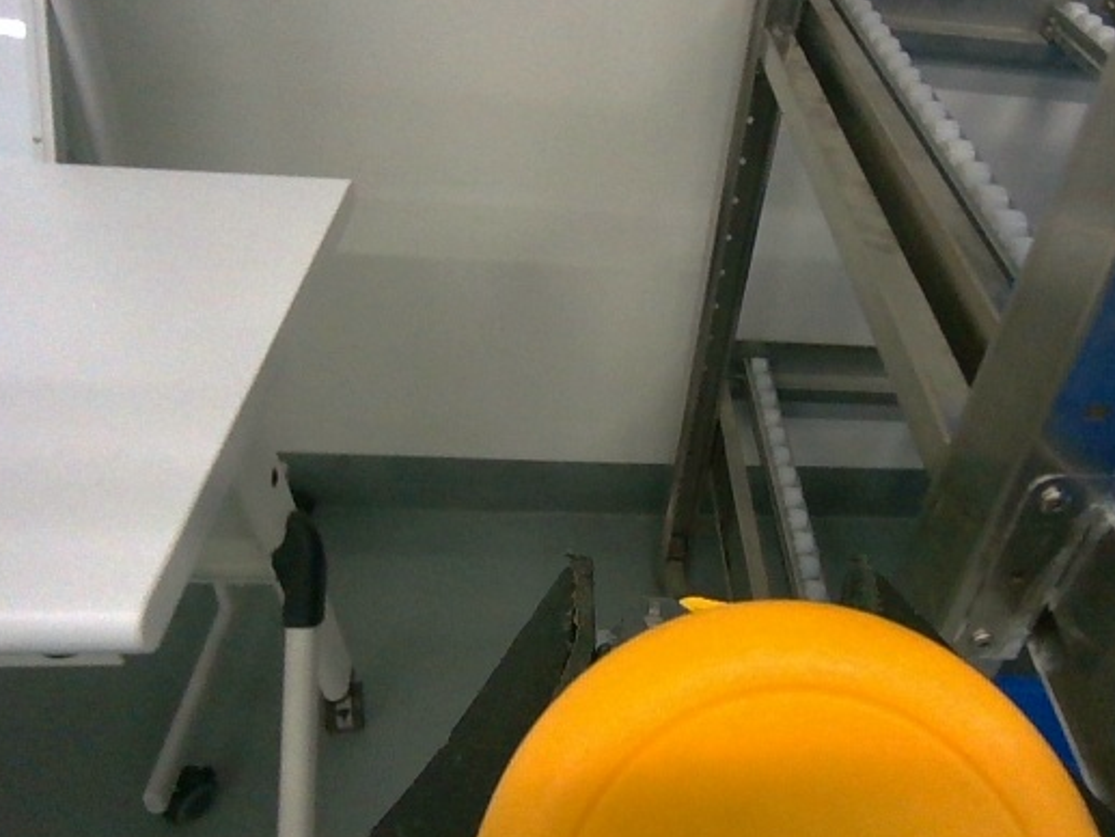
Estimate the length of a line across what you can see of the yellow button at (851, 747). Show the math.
Physical span ~ 4.2 cm
Endpoints: (518, 747), (1049, 747)
Span in pixels = 1049 - 518 = 531 px
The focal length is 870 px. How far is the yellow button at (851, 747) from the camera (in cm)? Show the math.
Depth = focal length * physical span / span in pixels = 870 * 4.2 / 531 = 6.9 cm
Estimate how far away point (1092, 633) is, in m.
0.407
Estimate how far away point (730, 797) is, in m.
0.062
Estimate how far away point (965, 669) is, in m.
0.073
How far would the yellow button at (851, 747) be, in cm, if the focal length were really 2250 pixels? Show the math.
Depth = focal length * physical span / span in pixels = 2250 * 4.2 / 531 = 17.8 cm
